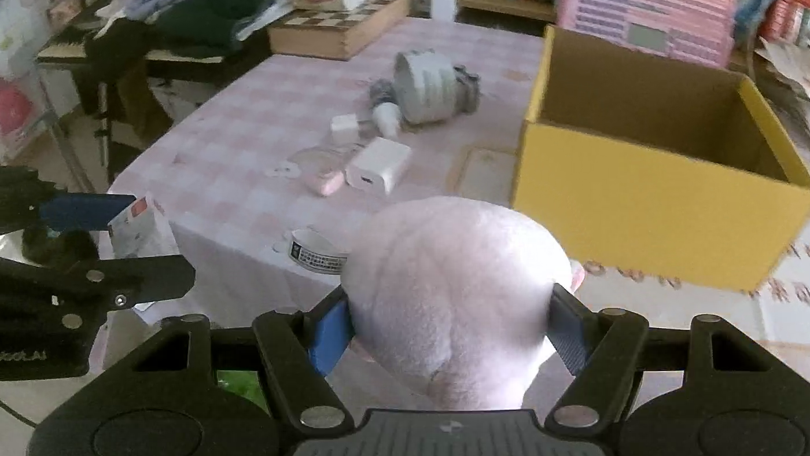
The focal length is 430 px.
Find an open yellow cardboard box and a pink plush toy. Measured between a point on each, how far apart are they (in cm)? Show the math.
Open yellow cardboard box: pixel (660, 203), depth ≈ 28.0 cm
Pink plush toy: pixel (457, 289), depth ≈ 10.7 cm
Gap in the image plane ≈ 14.8 cm
Depth gap = 28.0 - 10.7 = 17.3 cm
Straight-line distance = √(gap in the image plane² + depth gap²) = √(14.8² + 17.3²) = 22.8 cm
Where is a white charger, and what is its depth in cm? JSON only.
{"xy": [378, 164], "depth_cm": 38.6}
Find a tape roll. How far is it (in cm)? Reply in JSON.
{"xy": [428, 87], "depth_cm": 43.2}
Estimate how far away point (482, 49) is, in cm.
66.4
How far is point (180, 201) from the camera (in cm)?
37.3
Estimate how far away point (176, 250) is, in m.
0.160
